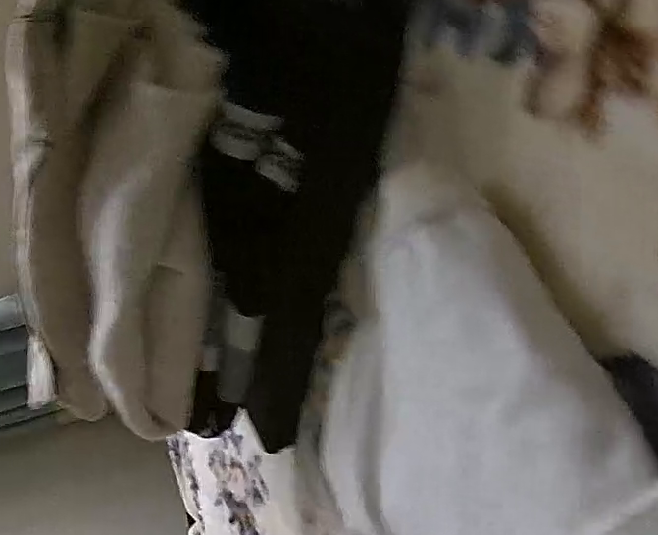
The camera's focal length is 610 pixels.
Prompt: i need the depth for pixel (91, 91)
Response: Roughly 28.7 cm

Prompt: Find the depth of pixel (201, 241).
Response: Roughly 30.4 cm

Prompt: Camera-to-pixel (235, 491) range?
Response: Roughly 63.4 cm

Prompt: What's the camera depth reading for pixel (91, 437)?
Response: Roughly 217.5 cm

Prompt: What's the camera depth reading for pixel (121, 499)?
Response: Roughly 202.5 cm

